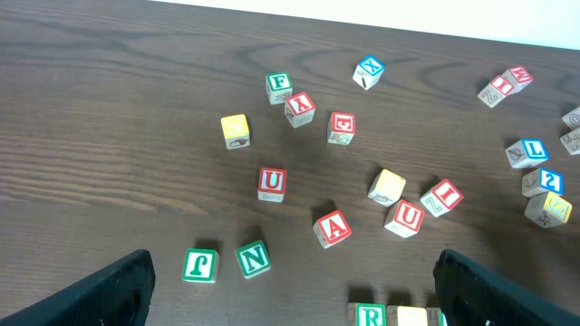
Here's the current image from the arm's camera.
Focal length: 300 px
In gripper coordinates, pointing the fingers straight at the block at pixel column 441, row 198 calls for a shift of 0.177 metres right and 0.118 metres down.
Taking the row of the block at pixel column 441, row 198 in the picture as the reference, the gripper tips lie below it.
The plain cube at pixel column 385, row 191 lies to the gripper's right.
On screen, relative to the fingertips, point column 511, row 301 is lower.
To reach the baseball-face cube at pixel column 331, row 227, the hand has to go right.
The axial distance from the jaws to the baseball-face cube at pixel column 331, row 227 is 0.185 metres.
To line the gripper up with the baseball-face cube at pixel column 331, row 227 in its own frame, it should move 0.042 metres right and 0.131 metres down.
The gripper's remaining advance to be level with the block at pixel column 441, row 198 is 0.222 metres.
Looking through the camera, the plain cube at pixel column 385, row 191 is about 0.345 metres away.
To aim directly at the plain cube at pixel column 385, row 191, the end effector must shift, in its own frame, down.
